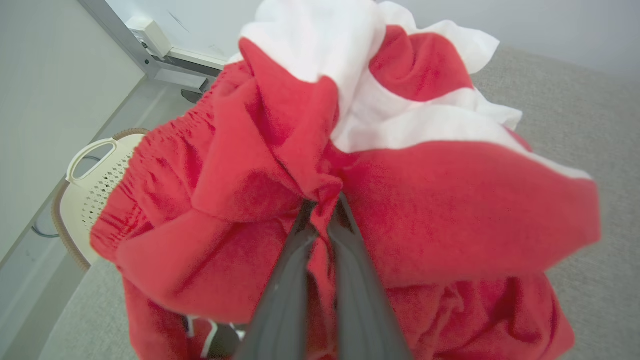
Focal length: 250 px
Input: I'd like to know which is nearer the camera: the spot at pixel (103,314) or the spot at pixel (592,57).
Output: The spot at pixel (103,314).
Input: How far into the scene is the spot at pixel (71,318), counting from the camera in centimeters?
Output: 15.7 cm.
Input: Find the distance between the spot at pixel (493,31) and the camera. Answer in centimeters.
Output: 31.7 cm.
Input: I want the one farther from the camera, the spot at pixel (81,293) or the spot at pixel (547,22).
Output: The spot at pixel (547,22).
